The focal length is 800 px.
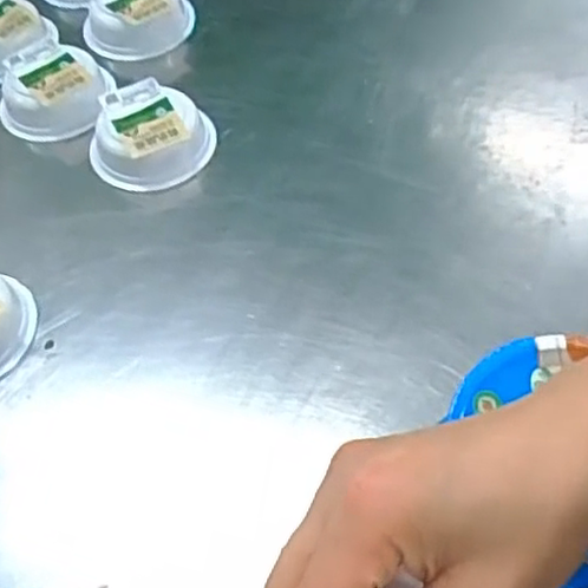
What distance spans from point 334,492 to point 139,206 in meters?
0.490

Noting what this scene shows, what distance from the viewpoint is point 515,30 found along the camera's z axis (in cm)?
78.9

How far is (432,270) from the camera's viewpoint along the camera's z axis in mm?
632

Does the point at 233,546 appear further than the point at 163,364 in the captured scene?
No

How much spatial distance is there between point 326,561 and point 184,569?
30.8cm

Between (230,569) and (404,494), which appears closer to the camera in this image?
(404,494)

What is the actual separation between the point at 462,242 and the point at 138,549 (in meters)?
0.341

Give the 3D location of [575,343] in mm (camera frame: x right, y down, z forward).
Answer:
(151, 26, 434)

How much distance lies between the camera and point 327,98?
744 mm

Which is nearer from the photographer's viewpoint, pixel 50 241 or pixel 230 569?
pixel 230 569

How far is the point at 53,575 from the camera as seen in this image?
1.677 feet

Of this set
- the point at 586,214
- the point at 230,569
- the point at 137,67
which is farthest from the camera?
the point at 137,67

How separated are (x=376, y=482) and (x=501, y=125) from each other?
54.3 centimetres

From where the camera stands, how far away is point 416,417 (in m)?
0.559

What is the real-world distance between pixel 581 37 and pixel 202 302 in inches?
17.80

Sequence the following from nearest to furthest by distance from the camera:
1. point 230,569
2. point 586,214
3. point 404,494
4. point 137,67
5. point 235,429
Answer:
1. point 404,494
2. point 230,569
3. point 235,429
4. point 586,214
5. point 137,67

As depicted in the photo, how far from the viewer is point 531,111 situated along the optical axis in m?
0.725

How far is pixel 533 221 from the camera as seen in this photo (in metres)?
0.662

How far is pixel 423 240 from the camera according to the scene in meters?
0.651

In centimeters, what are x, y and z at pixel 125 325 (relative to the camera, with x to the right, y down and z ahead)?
(-13.2, 2.5, 62.3)

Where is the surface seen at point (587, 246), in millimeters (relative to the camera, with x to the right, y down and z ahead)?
(232, -38, 645)

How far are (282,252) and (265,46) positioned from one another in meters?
0.265

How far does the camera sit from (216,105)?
0.747 meters
